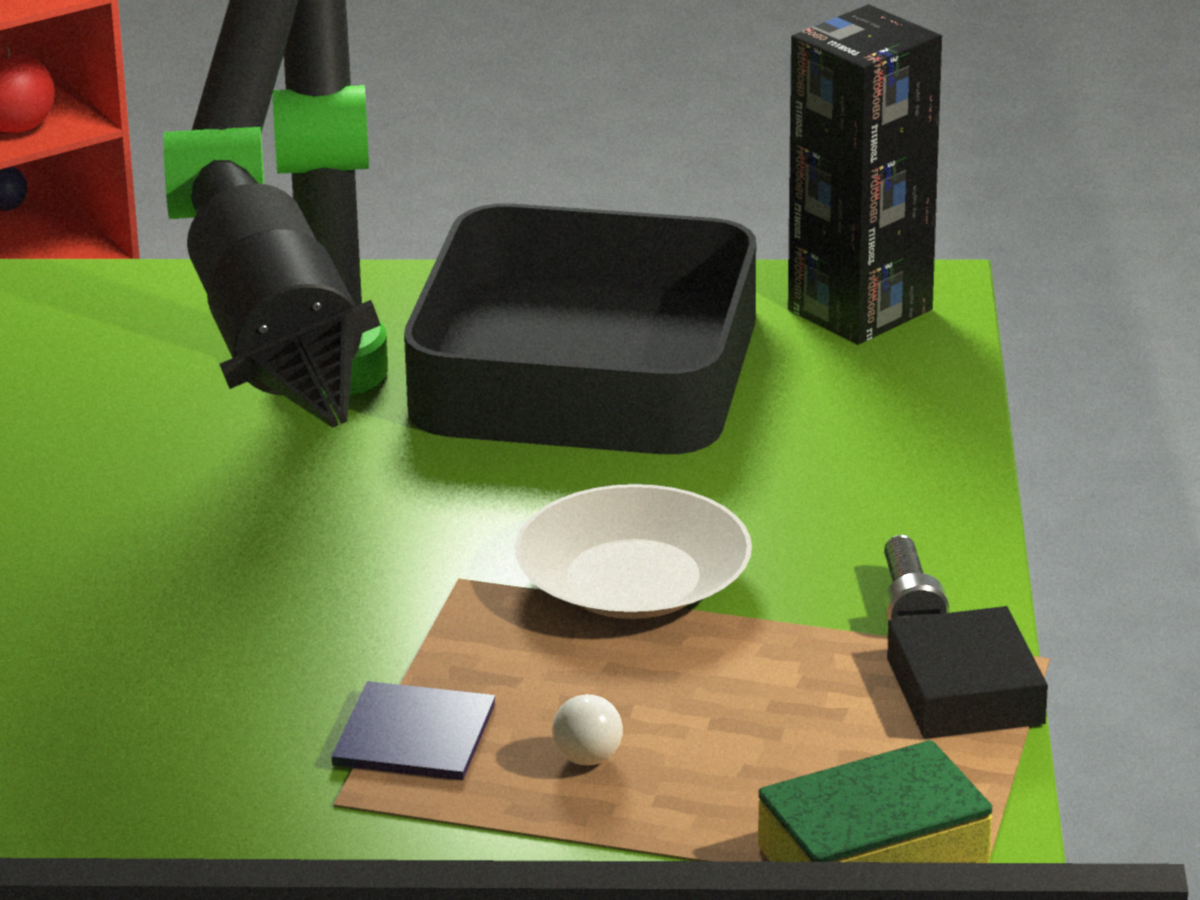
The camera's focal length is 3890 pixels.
Of the bin at column 582, row 329 and the tile at column 414, row 730, which sits deeper in the scene? bin
Compute the norm of the vector from the box at column 966, row 672 to the bolt at column 910, row 583. Report lengths in m. Digits only. 0.09
The box at column 966, row 672 — depth? Report lengths in m. Digits only. 2.27
What depth would a depth sensor at the camera report for the bolt at column 910, row 583? Report lengths in m. Digits only. 2.34
distance from camera to the point at column 998, row 431? Report lengths in m. Digits only. 2.57
depth check: the point at column 693, row 204 beyond the point at column 965, row 813? Yes.
Can you tell how far the point at column 814, row 541 is from the camera? Report lengths in m. Digits only. 2.45
